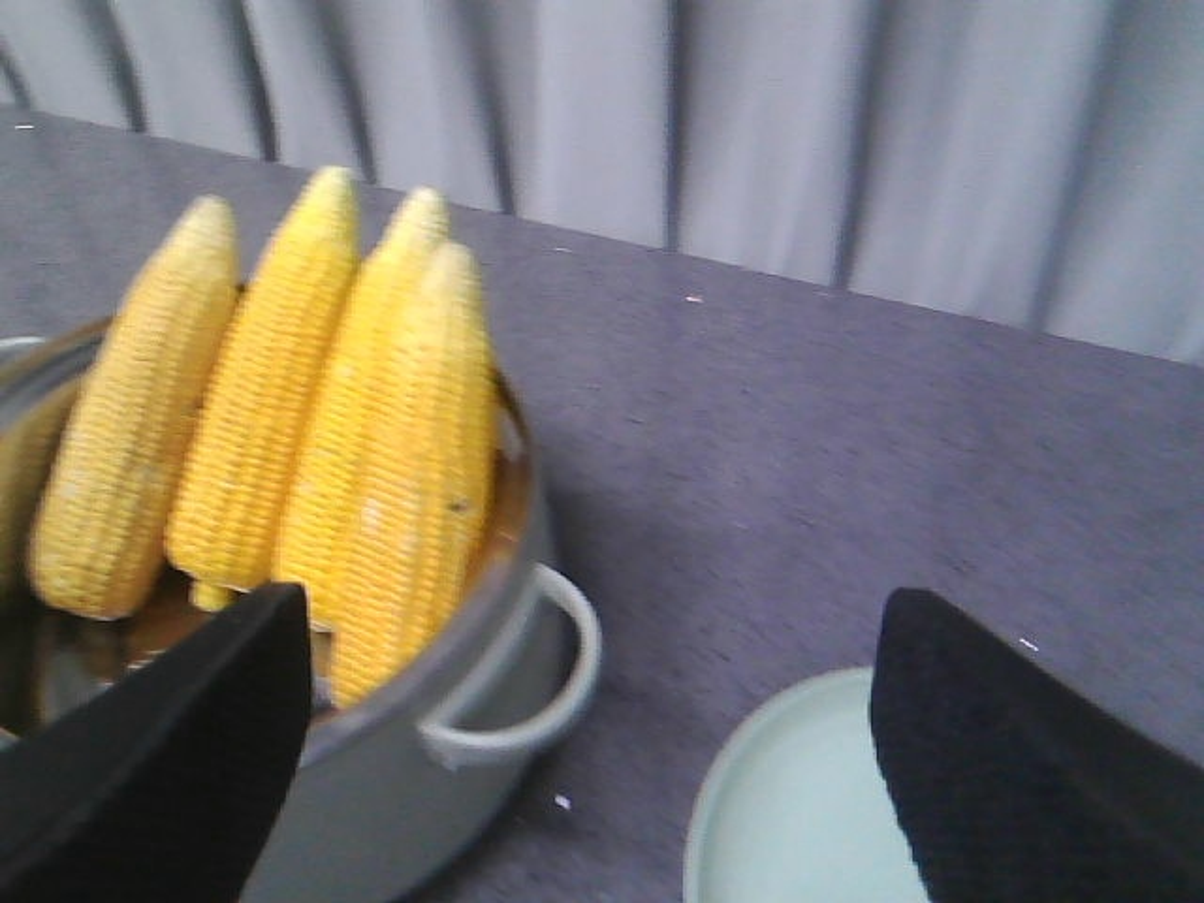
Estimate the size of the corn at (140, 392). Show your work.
Actual span ≈ 17.2 cm
Edges: (79, 612), (192, 206)
Span in pixels = √((192 − 79)² + (612 − 206)²) = 421 px
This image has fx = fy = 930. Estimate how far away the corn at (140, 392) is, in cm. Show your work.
Distance = focal length × actual span ÷ span in pixels = 930 × 17.2 ÷ 421 = 38.0 cm
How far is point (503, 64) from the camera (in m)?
0.650
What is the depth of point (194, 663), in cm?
9.3
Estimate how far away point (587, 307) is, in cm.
64.8
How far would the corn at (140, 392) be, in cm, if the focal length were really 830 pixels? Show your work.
Distance = focal length × actual span ÷ span in pixels = 830 × 17.2 ÷ 421 = 33.9 cm
